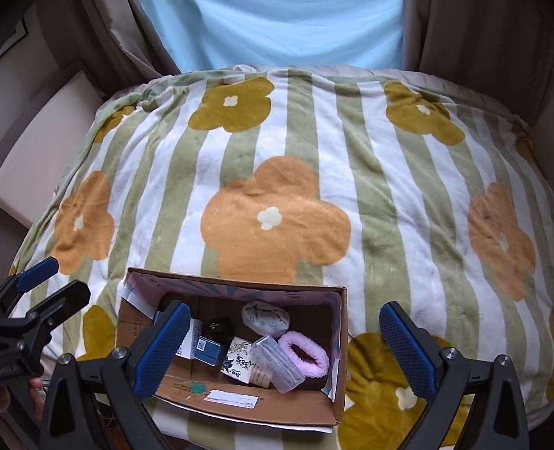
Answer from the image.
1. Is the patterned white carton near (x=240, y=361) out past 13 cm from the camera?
yep
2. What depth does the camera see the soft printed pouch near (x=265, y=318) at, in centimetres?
28.3 cm from the camera.
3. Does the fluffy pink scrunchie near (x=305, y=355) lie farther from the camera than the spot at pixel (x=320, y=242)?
nope
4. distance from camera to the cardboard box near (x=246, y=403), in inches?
Approximately 8.5 in.
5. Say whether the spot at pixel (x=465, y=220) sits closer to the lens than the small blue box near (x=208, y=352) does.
nope
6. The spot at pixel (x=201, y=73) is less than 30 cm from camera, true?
nope
